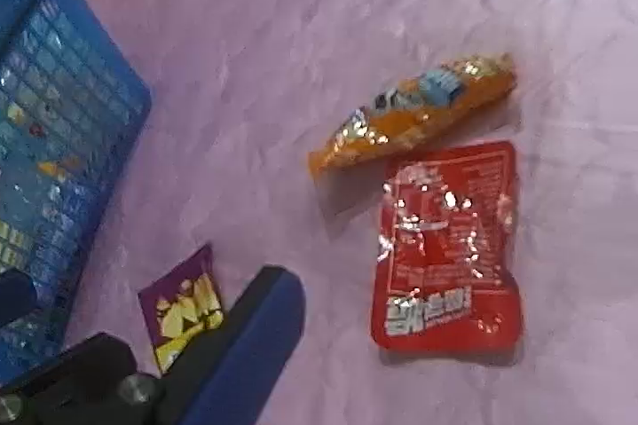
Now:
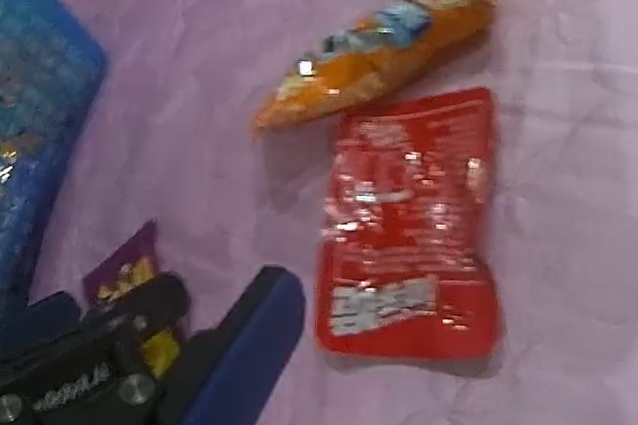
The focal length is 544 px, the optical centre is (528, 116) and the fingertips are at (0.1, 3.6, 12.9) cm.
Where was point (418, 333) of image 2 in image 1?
[456, 333]
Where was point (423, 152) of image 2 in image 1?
[458, 191]
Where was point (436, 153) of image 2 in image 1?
[468, 192]
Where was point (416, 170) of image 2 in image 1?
[452, 205]
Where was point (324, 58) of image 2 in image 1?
[375, 113]
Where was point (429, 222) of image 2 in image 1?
[464, 246]
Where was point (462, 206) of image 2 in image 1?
[491, 233]
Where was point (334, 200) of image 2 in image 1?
[385, 228]
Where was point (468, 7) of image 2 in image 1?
[495, 76]
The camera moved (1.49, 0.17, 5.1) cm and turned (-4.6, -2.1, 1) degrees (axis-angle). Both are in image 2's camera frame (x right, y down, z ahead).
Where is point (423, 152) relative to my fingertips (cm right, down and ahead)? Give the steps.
Match in image 1: (458, 191)
Lens distortion: small
With the camera's turn undone = (458, 191) rotated by (4.6, 2.1, -1) degrees = (480, 148)
Disparity in x = 480 - 423 = 57 px
Pixels from centre = 480 - 528 = -48 px
Depth = (focal length · move right - pixels from centre · move ahead) / disparity = (544 · 1.49 - (-48) · 5.1) / 57 = (810.56 - (-244.8)) / 57 = 1055.36 / 57 = 18.5 cm
Right of the camera = (x - centre x) · depth / focal length = (423 - 528) · 18.5 / 544 = -3.6 cm
Down from the camera = (y - centre y) · depth / focal length = (152 - 116) · 18.5 / 544 = 1.2 cm
From the fingertips = (right, down, depth) - fingertips = (-3.6, 1.2, 18.5) - (0.1, 3.6, 12.9) = (-3.7, -2.4, 5.6) cm
Between the fingers? no
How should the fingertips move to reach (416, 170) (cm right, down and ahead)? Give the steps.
Match in image 1: (452, 205)
Lens distortion: small
With the camera's turn undone = (452, 205) rotated by (4.6, 2.1, -1) degrees = (474, 161)
Disparity in x = 474 - 416 = 58 px
Pixels from centre = 474 - 528 = -54 px
Depth = (focal length · move right - pixels from centre · move ahead) / disparity = (544 · 1.49 - (-54) · 5.1) / 58 = (810.56 - (-275.4)) / 58 = 1085.96 / 58 = 18.7 cm
Right of the camera = (x - centre x) · depth / focal length = (416 - 528) · 18.7 / 544 = -3.9 cm
Down from the camera = (y - centre y) · depth / focal length = (170 - 116) · 18.7 / 544 = 1.9 cm
From the fingertips = (right, down, depth) - fingertips = (-3.9, 1.9, 18.7) - (0.1, 3.6, 12.9) = (-4.0, -1.7, 5.8) cm
Between the fingers? no
